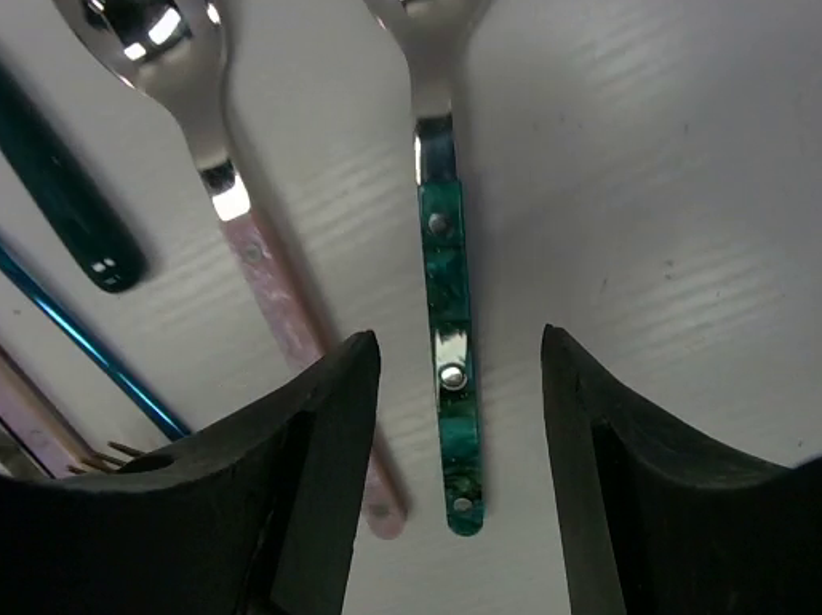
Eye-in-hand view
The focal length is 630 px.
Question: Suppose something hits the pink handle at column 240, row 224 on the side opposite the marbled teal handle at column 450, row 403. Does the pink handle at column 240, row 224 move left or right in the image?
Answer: right

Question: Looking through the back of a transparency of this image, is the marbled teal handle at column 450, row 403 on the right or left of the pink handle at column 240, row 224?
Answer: left

